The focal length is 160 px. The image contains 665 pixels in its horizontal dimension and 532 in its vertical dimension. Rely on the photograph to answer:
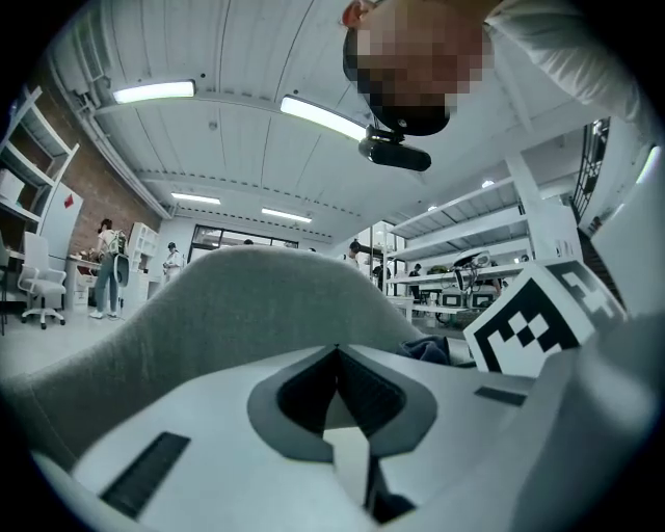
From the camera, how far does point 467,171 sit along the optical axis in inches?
81.40

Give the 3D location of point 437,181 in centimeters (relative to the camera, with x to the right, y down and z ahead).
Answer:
(204.2, -162.8, 250.2)

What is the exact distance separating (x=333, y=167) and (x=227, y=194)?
270.8 cm

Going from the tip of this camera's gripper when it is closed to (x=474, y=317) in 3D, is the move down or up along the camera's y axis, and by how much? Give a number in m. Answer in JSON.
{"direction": "down", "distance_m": 0.252}

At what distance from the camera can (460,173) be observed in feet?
7.010

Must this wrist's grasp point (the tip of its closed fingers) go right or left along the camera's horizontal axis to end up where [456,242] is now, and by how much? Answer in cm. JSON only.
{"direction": "right", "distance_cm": 147.4}

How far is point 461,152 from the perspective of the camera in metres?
1.721

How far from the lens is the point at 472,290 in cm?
128.5

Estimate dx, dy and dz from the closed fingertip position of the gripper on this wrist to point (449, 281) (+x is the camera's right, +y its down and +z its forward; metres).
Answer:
(1.384, 0.142, 1.509)

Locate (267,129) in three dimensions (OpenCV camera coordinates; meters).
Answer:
(-0.941, -1.957, 1.742)

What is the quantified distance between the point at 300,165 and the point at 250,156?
2.966 feet

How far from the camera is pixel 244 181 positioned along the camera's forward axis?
2871 mm

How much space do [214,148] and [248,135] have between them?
741 millimetres

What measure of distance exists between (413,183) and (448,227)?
1.180 meters

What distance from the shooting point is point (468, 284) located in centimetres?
134.0

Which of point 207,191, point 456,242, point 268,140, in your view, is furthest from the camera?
point 207,191

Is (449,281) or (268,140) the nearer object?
(449,281)

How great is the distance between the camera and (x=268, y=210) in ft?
11.261

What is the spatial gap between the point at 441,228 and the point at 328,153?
7.139 ft

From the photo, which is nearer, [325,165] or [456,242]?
[456,242]

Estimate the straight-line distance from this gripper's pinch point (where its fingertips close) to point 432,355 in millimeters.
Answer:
144

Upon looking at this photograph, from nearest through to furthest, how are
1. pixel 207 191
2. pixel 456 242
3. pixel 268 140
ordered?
pixel 456 242
pixel 268 140
pixel 207 191

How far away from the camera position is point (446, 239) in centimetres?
156.6

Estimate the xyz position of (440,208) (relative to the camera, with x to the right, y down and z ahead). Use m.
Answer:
(1.362, -0.720, 1.705)

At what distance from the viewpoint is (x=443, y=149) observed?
5.868ft

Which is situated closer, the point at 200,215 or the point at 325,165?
the point at 325,165

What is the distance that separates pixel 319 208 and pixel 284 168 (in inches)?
53.96
